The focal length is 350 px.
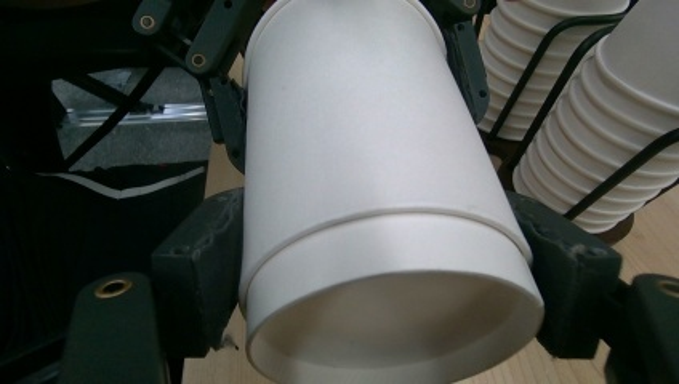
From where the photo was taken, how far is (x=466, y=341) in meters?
0.092

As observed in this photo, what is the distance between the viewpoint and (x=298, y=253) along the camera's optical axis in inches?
2.60

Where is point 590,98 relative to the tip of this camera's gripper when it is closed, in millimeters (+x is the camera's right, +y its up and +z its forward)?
(145, 64, 99)

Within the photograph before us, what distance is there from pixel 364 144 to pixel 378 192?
12mm

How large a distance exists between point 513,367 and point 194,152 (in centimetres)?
117.8

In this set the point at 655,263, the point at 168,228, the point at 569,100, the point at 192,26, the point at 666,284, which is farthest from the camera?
the point at 168,228

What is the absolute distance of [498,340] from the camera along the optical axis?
3.35 inches

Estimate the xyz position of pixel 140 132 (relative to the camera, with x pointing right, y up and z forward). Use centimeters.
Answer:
(-71.3, 21.5, 124.4)

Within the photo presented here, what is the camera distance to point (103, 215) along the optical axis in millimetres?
356

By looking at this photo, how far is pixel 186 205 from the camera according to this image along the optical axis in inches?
14.81

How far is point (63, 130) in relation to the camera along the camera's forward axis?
1206 millimetres

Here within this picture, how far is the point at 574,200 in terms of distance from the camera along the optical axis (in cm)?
24.5

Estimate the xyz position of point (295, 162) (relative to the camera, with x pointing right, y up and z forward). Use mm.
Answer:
(-9, 6, 75)

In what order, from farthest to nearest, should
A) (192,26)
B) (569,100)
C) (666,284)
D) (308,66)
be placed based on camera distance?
(569,100) > (192,26) > (308,66) > (666,284)

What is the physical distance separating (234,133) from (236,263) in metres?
0.061

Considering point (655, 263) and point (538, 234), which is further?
point (655, 263)

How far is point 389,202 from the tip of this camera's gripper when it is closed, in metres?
0.047

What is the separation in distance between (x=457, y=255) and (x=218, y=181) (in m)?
0.269

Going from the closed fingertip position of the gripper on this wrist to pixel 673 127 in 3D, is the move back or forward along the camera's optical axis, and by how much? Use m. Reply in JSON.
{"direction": "forward", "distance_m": 0.070}

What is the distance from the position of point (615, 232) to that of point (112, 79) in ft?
5.292

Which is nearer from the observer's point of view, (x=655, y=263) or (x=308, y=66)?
(x=308, y=66)

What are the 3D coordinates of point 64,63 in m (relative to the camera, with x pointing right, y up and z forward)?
(-0.287, 0.135, 0.362)

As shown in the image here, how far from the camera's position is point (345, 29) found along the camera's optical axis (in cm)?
9.2

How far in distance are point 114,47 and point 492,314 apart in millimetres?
443

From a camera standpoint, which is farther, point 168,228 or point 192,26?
point 168,228

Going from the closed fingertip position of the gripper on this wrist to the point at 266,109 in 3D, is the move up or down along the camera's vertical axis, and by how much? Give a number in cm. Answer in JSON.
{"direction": "up", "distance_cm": 2.8}

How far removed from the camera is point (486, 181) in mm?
77
